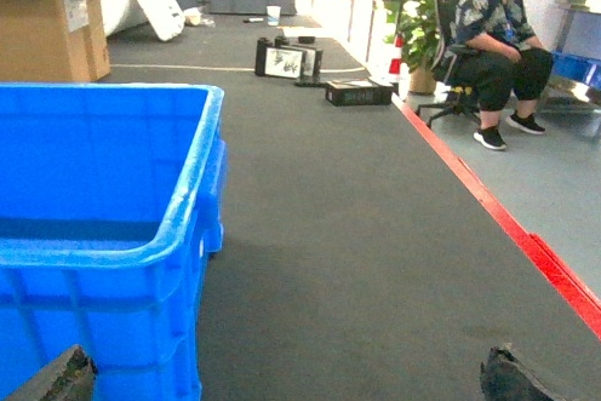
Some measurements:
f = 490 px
What lateral offset do the fingertips have to make up to be aligned with the box @ (32, 290)? Measure in cm.
The TCP must translate sideways to align with the box @ (32, 290), by 11.4 centimeters left.

If the hand keeps moving straight where it points, how far until the fingertips are level with the box @ (32, 290)? Measure in cm.
The forward offset of the box @ (32, 290) from the gripper's fingertips along the tool axis is 11.5 centimeters.

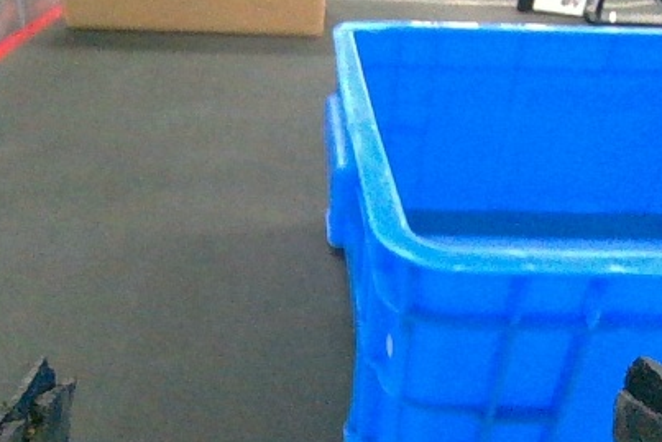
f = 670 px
What lateral offset do the fingertips have to make up to be aligned with the box @ (567, 370)? Measure in cm.
The TCP must translate sideways to align with the box @ (567, 370), by 10.1 centimeters right.

If the hand keeps moving straight where it points, how far until the fingertips are level with the box @ (567, 370)? Measure in cm.
The forward offset of the box @ (567, 370) from the gripper's fingertips along the tool axis is 11.8 centimeters.

